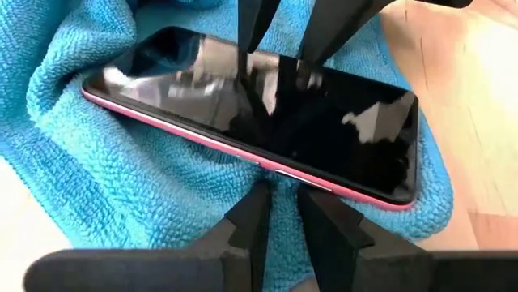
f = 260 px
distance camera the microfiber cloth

8.9 centimetres

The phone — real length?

13.5 centimetres

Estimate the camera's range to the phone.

10.7 centimetres

